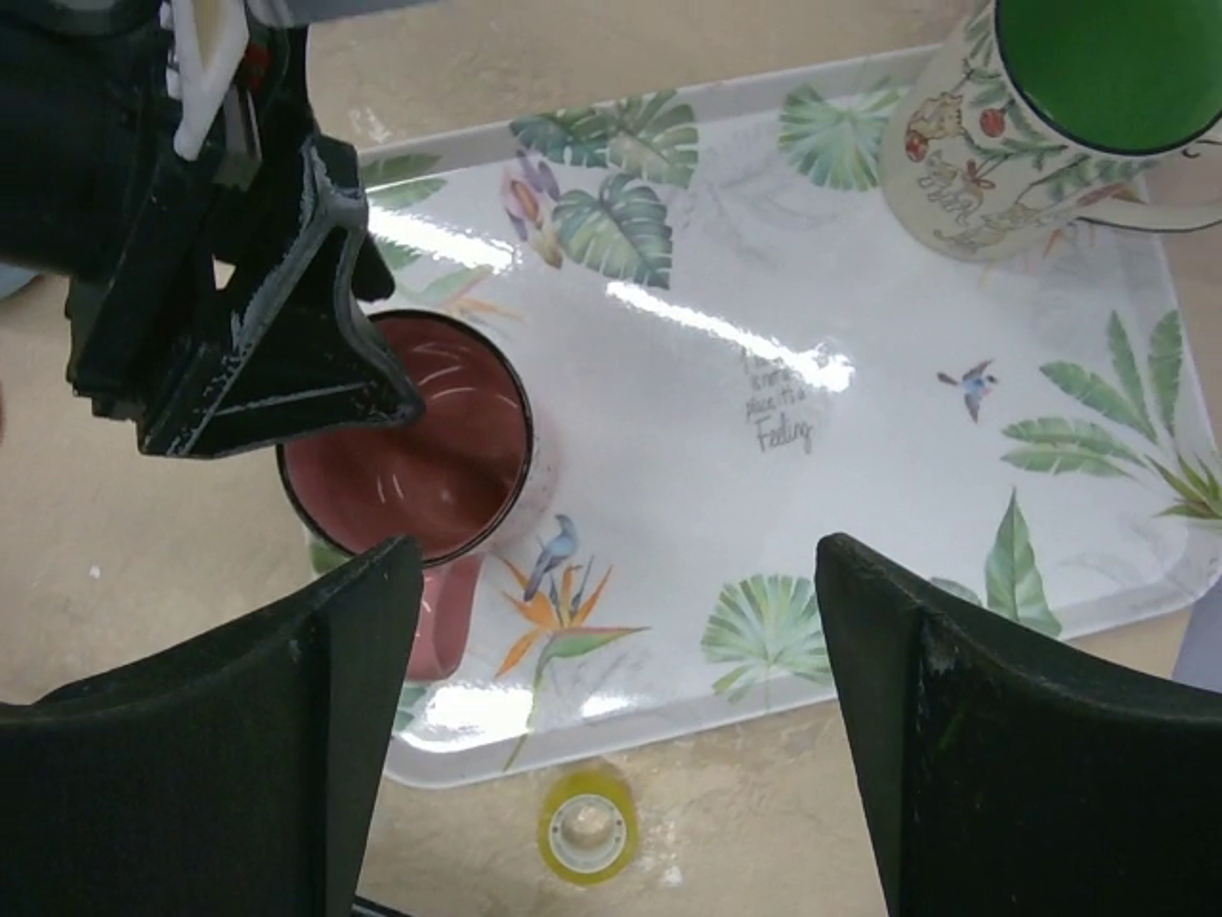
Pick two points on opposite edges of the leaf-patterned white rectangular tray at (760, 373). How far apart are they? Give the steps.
Physical span: about 30.7 cm
Edge pixels: (689, 89), (822, 698)
Apparent span = sqrt((822 - 689)^2 + (698 - 89)^2) = 623 px
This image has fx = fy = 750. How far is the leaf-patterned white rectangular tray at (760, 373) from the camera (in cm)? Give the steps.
Depth = focal length * physical span / apparent span = 750 * 30.7 / 623 = 37.0 cm
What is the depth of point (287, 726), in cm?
9.1
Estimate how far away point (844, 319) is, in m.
0.380
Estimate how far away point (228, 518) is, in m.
0.365
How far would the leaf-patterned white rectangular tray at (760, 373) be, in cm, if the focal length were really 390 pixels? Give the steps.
Depth = focal length * physical span / apparent span = 390 * 30.7 / 623 = 19.2 cm
